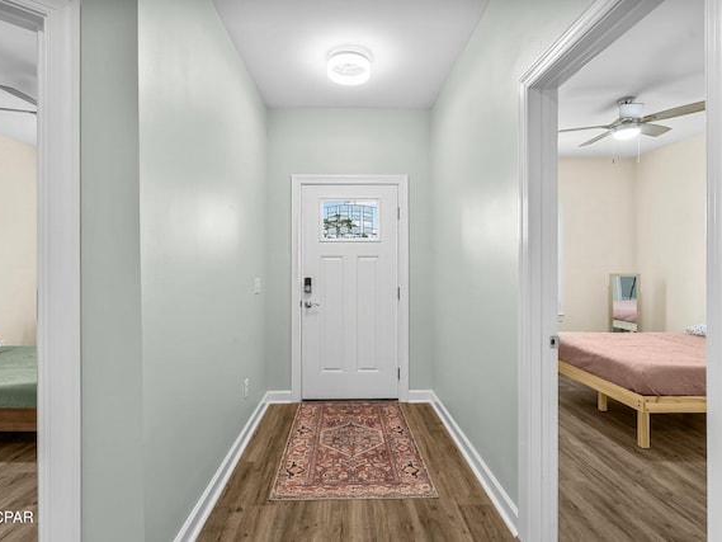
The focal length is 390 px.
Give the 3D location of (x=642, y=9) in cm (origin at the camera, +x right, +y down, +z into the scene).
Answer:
(82, -77, 118)

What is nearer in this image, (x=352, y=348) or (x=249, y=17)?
(x=249, y=17)

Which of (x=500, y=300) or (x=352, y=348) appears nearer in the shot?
(x=500, y=300)

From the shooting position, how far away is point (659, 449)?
266 centimetres

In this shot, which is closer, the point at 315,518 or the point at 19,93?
the point at 315,518

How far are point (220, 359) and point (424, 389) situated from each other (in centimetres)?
201

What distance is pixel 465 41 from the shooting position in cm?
248

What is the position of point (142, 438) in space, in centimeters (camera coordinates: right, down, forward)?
(-77, 59, 135)

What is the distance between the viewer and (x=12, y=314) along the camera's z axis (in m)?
3.76

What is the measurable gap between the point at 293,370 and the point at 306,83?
2.38 metres

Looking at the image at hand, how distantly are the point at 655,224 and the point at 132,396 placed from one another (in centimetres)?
572

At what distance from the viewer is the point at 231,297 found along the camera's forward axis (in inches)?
93.4

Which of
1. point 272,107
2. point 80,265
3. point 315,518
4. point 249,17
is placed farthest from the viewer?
point 272,107

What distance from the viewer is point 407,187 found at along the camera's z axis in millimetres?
3502

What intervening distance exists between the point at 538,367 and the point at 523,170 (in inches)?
33.1

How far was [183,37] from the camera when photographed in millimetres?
1713

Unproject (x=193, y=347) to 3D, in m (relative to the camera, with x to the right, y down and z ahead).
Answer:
(-0.78, 0.35, 1.78)

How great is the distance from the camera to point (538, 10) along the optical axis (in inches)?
64.7

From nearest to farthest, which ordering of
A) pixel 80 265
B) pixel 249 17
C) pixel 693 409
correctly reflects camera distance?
pixel 80 265, pixel 249 17, pixel 693 409

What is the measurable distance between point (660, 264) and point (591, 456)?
3361mm

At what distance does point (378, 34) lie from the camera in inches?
94.1

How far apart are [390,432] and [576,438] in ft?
4.35

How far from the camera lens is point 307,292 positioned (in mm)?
3481
